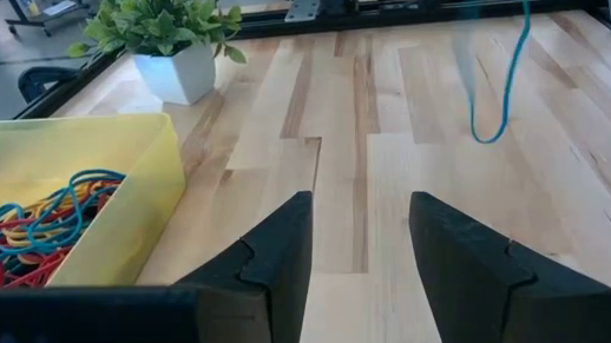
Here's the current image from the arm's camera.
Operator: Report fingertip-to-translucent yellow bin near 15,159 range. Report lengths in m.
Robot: ~0.399 metres
